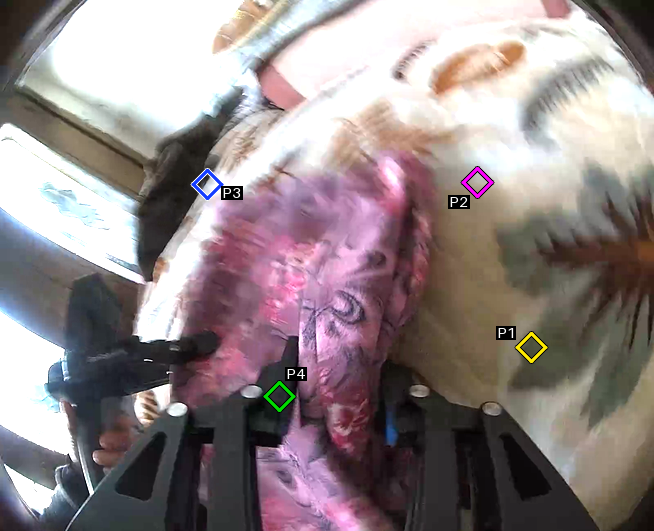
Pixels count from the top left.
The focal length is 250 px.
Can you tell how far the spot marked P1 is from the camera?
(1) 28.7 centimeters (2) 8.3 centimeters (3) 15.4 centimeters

2

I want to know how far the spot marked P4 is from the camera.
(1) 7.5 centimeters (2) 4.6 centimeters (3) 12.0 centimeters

1

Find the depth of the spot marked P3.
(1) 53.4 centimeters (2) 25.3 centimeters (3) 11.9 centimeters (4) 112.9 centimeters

1

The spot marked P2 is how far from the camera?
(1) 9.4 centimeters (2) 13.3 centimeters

2

